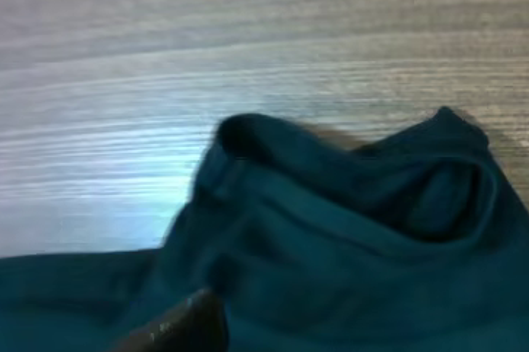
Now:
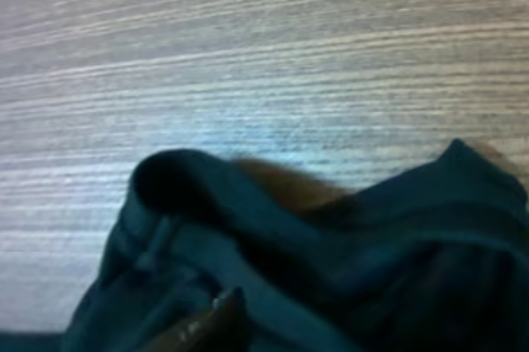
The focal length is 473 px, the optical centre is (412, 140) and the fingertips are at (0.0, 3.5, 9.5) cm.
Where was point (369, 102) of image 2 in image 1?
[381, 82]
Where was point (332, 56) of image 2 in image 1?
[353, 49]
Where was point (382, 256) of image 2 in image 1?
[399, 172]
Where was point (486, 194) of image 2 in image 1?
[465, 137]
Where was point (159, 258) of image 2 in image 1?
[232, 189]
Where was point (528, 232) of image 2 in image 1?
[488, 163]
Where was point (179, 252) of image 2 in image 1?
[248, 184]
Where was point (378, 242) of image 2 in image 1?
[396, 164]
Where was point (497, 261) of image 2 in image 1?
[472, 170]
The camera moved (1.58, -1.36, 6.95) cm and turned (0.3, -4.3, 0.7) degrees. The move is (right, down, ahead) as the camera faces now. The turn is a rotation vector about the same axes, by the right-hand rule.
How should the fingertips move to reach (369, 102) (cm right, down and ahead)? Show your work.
Same point in image 1: (381, 82)
Lens distortion: small
Without the rotation = (381, 82) rotated by (-0.3, 4.3, -0.7) degrees = (416, 85)
Shift in x = 416 - 369 = 47 px
Pixels from centre = 416 - 412 = 4 px
Depth = (focal length × move right - pixels from centre × move ahead) / shift = (473 × 1.58 - 4 × 6.95) / 47 = (747.34 - 27.8) / 47 = 719.54 / 47 = 15.3 cm
Right of the camera = (x - centre x) × depth / focal length = (369 - 412) × 15.3 / 473 = -1.4 cm
Down from the camera = (y - centre y) × depth / focal length = (102 - 140) × 15.3 / 473 = -1.2 cm
Offset = (right, down, depth) - fingertips = (-1.4, -1.2, 15.3) - (0.0, 3.5, 9.5) = (-1.4, -4.7, 5.8) cm
Between the fingers? no
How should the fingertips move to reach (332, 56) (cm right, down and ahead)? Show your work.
Same point in image 1: (353, 49)
Lens distortion: small
Without the rotation = (353, 49) rotated by (-0.3, 4.3, -0.7) degrees = (388, 53)
Shift in x = 388 - 332 = 56 px
Pixels from centre = 388 - 412 = -24 px
Depth = (focal length × move right - pixels from centre × move ahead) / shift = (473 × 1.58 - (-24) × 6.95) / 56 = (747.34 - (-166.8)) / 56 = 914.14 / 56 = 16.3 cm
Right of the camera = (x - centre x) × depth / focal length = (332 - 412) × 16.3 / 473 = -2.8 cm
Down from the camera = (y - centre y) × depth / focal length = (56 - 140) × 16.3 / 473 = -2.9 cm
Offset = (right, down, depth) - fingertips = (-2.8, -2.9, 16.3) - (0.0, 3.5, 9.5) = (-2.8, -6.4, 6.8) cm
Between the fingers? no
